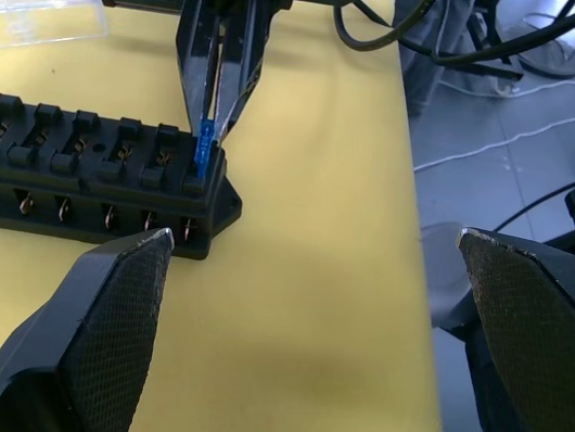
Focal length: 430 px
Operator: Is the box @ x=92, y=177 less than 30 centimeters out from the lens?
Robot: Yes
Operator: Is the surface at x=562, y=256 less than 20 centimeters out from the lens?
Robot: Yes
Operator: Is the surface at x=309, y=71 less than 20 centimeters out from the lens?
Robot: No
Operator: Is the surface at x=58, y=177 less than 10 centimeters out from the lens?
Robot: No
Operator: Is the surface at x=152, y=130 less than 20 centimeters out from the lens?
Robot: Yes
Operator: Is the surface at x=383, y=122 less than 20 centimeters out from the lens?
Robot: No
